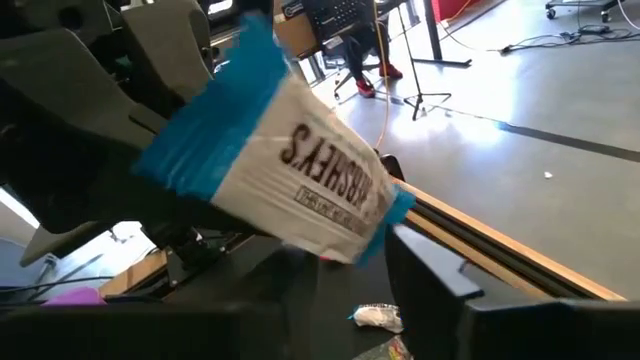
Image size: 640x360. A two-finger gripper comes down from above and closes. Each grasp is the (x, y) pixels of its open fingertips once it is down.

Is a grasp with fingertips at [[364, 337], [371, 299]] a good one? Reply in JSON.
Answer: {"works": true}

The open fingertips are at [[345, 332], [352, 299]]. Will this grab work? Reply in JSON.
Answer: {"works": false, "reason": "misses"}

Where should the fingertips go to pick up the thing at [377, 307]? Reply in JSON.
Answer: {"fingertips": [[373, 334], [378, 300]]}

